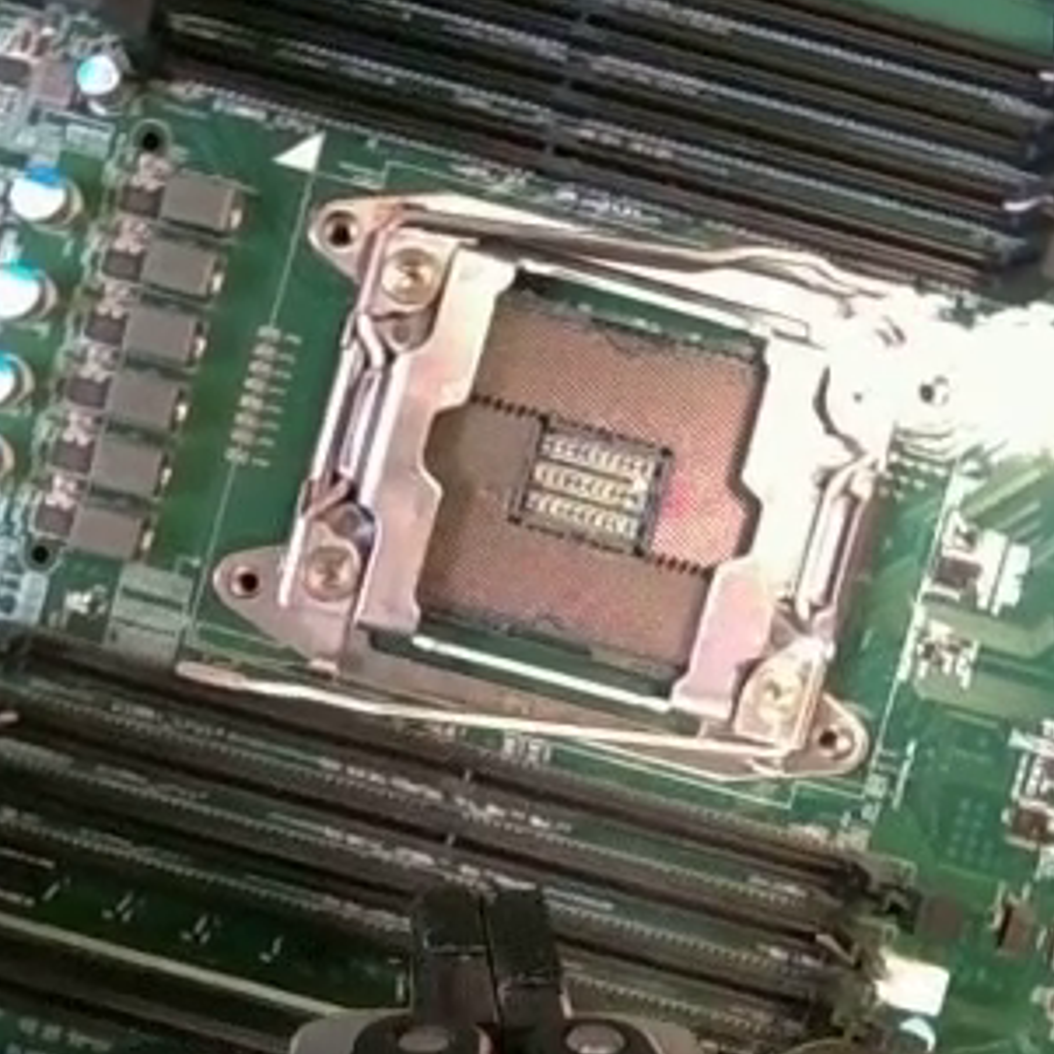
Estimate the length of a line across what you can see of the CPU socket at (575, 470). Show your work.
Physical size: about 8.2 cm
Endpoints: (325, 423), (865, 526)
Size in the image = sqrt((865 - 325)^2 + (526 - 423)^2) = 550 px
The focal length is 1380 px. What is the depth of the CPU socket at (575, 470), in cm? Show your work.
Depth = focal length * physical size / size in the image = 1380 * 8.2 / 550 = 20.6 cm
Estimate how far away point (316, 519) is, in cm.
20.8
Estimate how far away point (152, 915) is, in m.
0.206
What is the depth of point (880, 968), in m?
0.195
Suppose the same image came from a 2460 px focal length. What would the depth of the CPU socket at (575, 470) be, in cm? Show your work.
Depth = focal length * physical size / size in the image = 2460 * 8.2 / 550 = 36.7 cm
